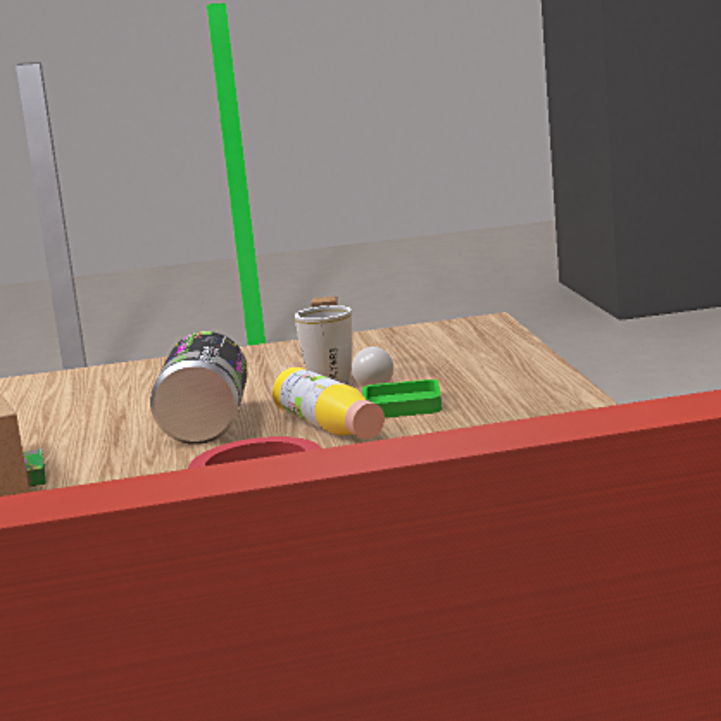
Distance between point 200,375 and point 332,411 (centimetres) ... 11.5
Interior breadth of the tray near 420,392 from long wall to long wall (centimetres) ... 5.3
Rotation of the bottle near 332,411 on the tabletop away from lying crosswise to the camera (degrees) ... 60
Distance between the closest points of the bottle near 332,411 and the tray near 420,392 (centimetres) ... 1.3
